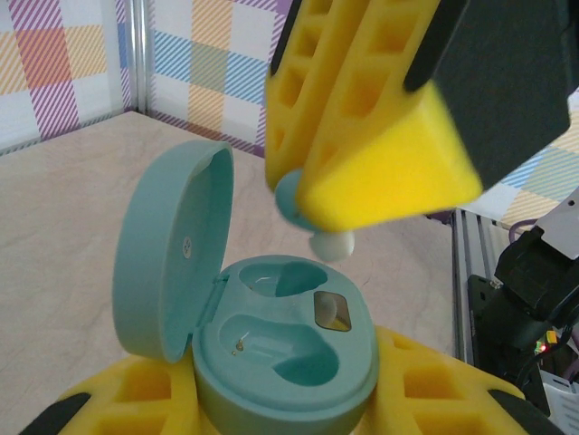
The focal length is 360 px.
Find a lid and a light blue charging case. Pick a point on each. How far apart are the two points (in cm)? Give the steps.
Lid: pixel (149, 312), depth ≈ 5.7 cm
Light blue charging case: pixel (278, 328), depth ≈ 7.7 cm
Offset across the image ≈ 2.2 cm
Depth offset = 7.7 − 5.7 = 2.0 cm
Distance = √(offset across the image² + depth offset²) = √(2.2² + 2.0²) = 3.0 cm
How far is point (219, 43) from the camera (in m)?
0.72
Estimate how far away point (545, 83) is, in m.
0.07
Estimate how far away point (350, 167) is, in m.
0.07
